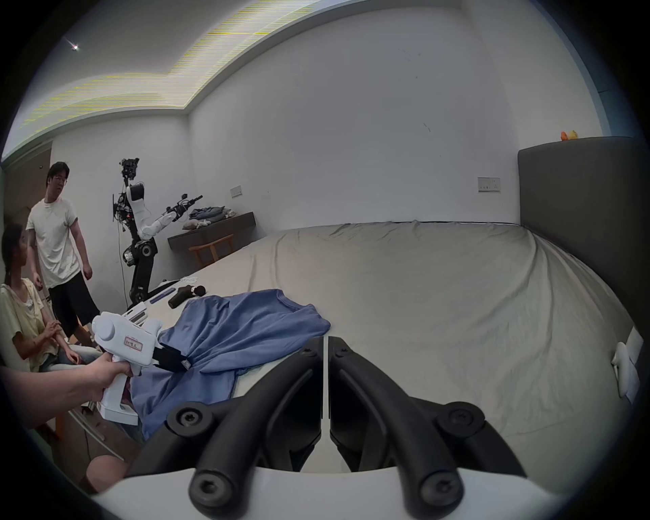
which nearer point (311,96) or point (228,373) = Point (228,373).
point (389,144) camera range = 108.6 cm.
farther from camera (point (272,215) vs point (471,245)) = Point (272,215).
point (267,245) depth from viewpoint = 129.1 cm.
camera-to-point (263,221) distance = 179.2 cm.
